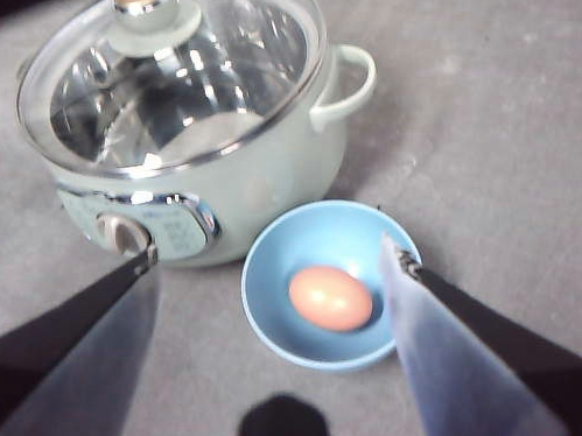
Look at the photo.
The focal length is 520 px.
**Is the plate at x=278, y=329 too far for the gripper's fingertips, given they can travel 35 centimetres at most? (Y/N)**
N

**What camera-frame translation would place the egg at x=330, y=299 exactly where the plate at x=278, y=329 is (left/right, up/down, forward/back)?**
Left 3.6 centimetres, down 2.0 centimetres and back 0.1 centimetres

